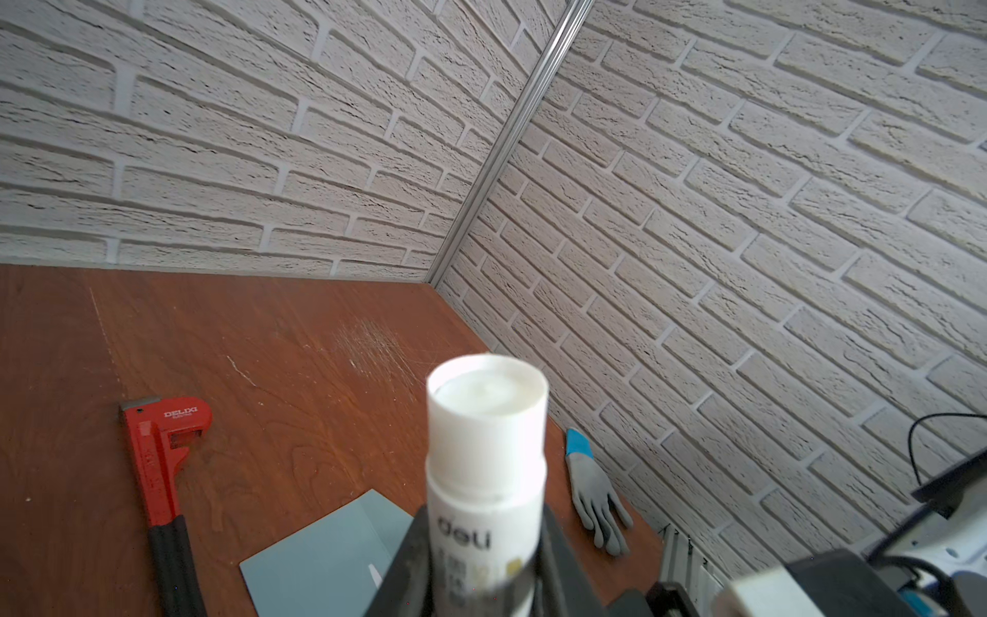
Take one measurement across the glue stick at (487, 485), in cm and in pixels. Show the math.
True size ≈ 2.4 cm
Edge pixels: (426, 485), (544, 485)
Size in pixels = 544 - 426 = 118 px
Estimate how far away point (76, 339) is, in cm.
34.2
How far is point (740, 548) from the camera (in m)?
0.614
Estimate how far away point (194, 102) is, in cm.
41.2
